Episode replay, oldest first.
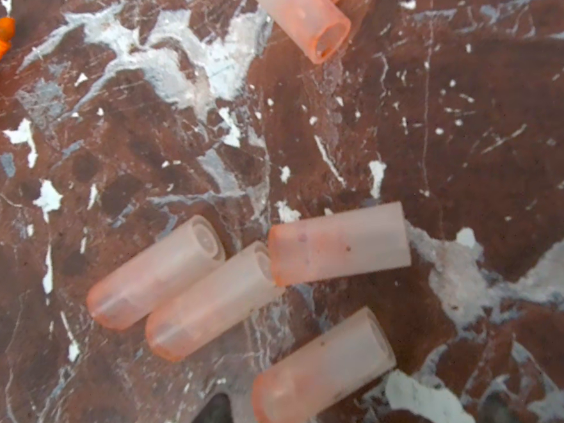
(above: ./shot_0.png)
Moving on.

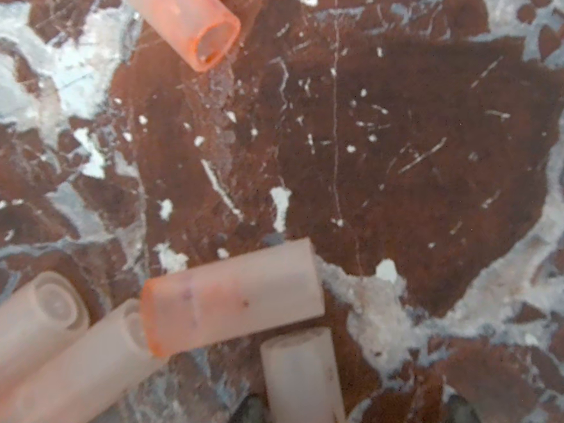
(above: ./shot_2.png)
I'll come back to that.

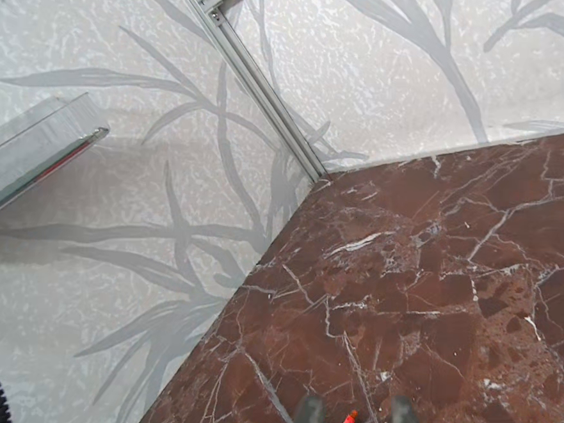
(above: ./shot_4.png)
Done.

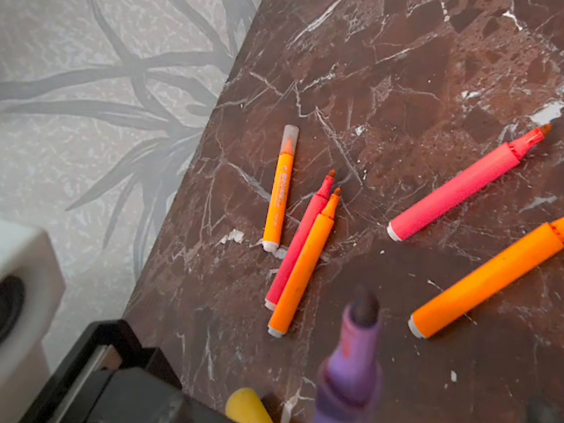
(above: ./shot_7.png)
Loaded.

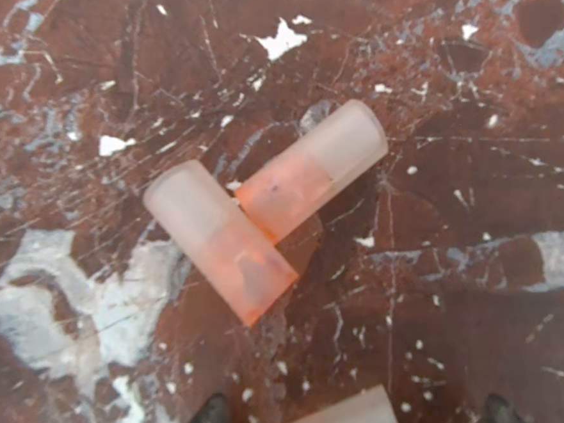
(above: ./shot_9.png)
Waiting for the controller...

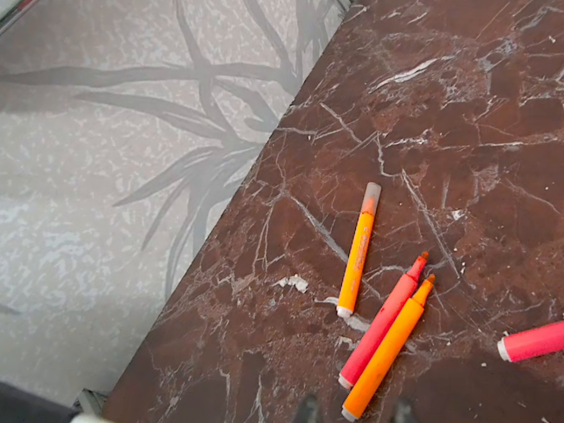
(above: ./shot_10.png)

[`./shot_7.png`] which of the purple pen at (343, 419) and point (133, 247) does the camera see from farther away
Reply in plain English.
Point (133, 247) is deeper.
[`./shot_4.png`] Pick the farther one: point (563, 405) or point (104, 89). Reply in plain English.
point (104, 89)
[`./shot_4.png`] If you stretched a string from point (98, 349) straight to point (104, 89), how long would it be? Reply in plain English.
Best guess: 374 mm.
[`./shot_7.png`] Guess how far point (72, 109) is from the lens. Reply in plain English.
Depth: 667 mm.
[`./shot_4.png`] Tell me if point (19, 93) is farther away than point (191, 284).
no
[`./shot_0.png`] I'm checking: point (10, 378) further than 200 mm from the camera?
no
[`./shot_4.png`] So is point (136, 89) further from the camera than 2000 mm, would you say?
no
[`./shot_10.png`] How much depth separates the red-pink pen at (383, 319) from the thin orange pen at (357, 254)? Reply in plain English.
It's 59 mm farther away.
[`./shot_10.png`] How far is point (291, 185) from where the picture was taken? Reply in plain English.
576 mm from the camera.
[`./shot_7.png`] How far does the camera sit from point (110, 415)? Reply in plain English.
Approximately 158 mm.
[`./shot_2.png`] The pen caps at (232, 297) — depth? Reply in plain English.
It's roughly 92 mm from the lens.
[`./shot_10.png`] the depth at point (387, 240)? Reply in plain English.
Looks like 413 mm.
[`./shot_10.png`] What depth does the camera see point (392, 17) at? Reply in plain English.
622 mm, roughly.
